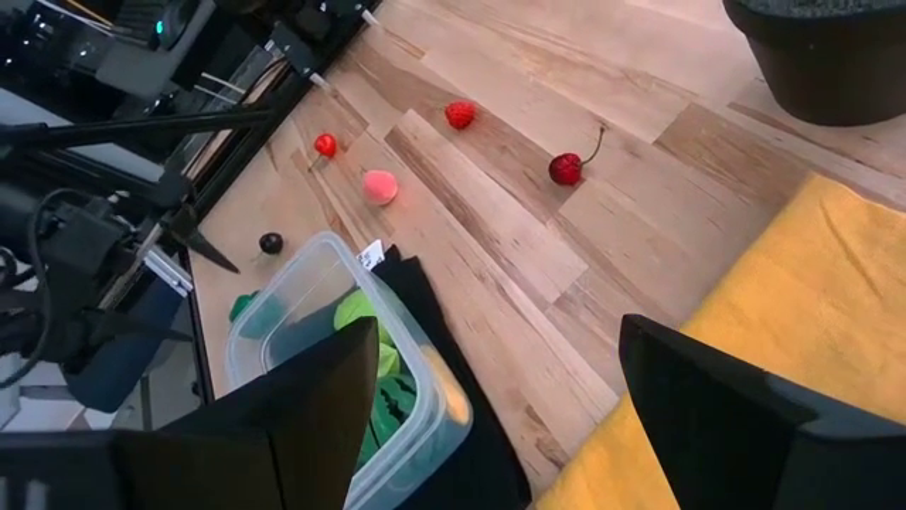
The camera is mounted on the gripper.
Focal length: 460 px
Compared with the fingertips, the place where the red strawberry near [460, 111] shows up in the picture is higher.
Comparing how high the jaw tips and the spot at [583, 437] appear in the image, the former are higher.
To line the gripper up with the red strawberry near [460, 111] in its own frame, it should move 1.4cm to the left and 3.3cm up.
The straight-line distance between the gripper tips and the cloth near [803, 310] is 18.7cm.
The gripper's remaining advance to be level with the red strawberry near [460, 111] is 33.2cm.
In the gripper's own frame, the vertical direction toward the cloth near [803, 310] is down.
